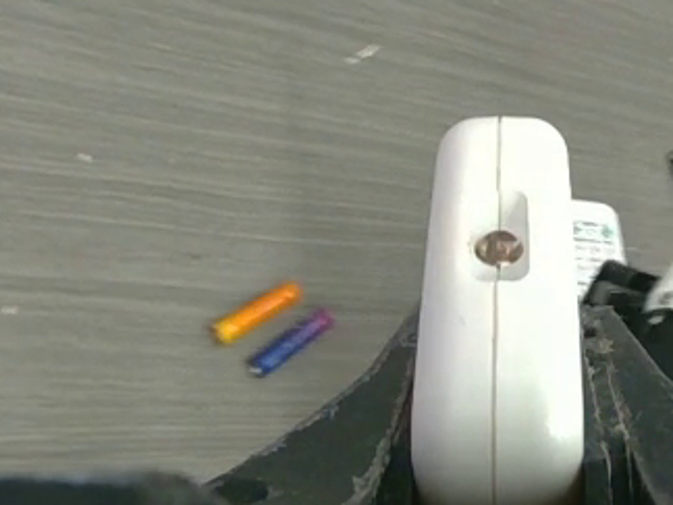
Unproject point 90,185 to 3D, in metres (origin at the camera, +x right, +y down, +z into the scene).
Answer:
(-0.102, -0.029, 0.417)

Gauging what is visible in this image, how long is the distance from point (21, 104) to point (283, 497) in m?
0.371

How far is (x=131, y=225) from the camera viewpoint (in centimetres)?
42.0

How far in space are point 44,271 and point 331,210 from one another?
0.134m

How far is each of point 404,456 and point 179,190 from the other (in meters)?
0.352

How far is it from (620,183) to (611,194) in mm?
12

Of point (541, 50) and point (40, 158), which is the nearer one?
point (40, 158)

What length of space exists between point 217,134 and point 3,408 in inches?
5.97

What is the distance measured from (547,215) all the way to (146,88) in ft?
1.188

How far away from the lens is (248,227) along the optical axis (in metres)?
0.442

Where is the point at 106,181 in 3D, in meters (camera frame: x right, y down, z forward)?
(-0.097, -0.032, 0.421)

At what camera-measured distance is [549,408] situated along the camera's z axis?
9.0 centimetres

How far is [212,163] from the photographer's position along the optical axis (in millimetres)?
444

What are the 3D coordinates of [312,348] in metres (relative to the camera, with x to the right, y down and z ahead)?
(-0.009, 0.045, 0.438)

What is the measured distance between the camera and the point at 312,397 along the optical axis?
17.00 inches

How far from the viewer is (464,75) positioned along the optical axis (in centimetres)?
52.7

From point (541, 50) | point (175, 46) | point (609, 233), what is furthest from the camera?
point (541, 50)

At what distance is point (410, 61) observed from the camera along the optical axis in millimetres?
513

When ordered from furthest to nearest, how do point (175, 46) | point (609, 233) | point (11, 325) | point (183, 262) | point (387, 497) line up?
1. point (609, 233)
2. point (175, 46)
3. point (183, 262)
4. point (11, 325)
5. point (387, 497)

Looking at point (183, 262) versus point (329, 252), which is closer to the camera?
point (183, 262)

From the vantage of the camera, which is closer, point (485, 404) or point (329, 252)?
point (485, 404)

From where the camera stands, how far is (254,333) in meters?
0.429

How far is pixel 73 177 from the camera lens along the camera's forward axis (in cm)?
41.6
